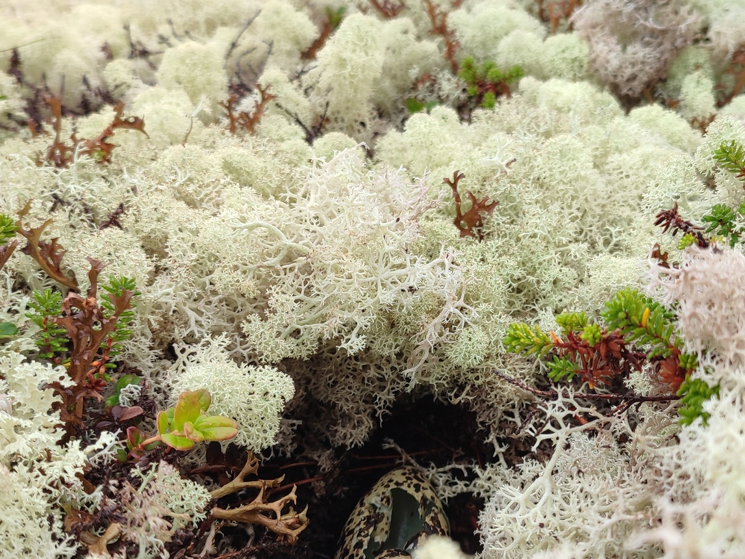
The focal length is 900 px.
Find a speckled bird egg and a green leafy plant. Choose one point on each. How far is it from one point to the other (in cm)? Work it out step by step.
Speckled bird egg: pixel (389, 532), depth ≈ 29.9 cm
Green leafy plant: pixel (610, 350), depth ≈ 25.5 cm
Gap across the image ≈ 9.0 cm
Depth gap = 29.9 - 25.5 = 4.4 cm
Distance = sqrt(gap across the image^2 + depth gap^2) = sqrt(9.0^2 + 4.4^2) = 10.0 cm
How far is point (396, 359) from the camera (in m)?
0.31
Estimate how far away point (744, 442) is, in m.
0.21
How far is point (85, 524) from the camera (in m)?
0.24
